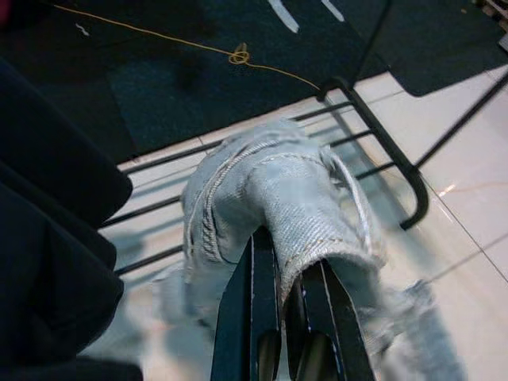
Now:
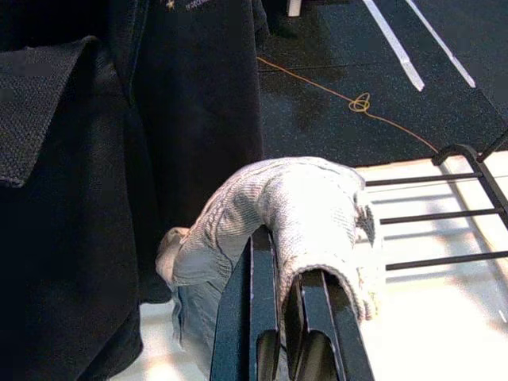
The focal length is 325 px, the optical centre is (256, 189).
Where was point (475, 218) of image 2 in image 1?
[358, 141]
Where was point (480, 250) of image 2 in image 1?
[368, 168]
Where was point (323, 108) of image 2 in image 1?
[204, 66]
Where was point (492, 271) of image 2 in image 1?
[378, 184]
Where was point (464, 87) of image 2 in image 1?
[334, 22]
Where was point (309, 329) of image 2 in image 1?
on the gripper
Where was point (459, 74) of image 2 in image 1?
[327, 10]
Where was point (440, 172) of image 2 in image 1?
[324, 106]
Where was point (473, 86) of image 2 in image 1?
[342, 19]
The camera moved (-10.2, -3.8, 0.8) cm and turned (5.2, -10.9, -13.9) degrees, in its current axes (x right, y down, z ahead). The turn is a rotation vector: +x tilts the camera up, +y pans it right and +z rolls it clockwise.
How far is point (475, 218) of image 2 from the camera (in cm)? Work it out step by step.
In image 1: (358, 141)
Lens distortion: small
Corrected for the turn = (358, 141) rotated by (-5.2, 10.9, 13.9) degrees = (436, 204)
Parallax in x = 436 − 475 = -39 px
Pixels from centre = 436 − 256 = 180 px
Depth = (focal length × move right − pixels from centre × move ahead) / parallax = (325 × (-10.2) − 180 × 0.8) / (-39) = (-3315 − 144) / (-39) = -3459 / (-39) = 88.7 cm
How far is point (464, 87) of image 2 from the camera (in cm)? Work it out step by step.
In image 1: (334, 22)
Lens distortion: small
Corrected for the turn = (334, 22) rotated by (-5.2, 10.9, 13.9) degrees = (435, 78)
Parallax in x = 435 − 464 = -29 px
Pixels from centre = 435 − 256 = 179 px
Depth = (focal length × move right − pixels from centre × move ahead) / parallax = (325 × (-10.2) − 179 × 0.8) / (-29) = (-3315 − 143.2) / (-29) = -3458.2 / (-29) = 119.2 cm
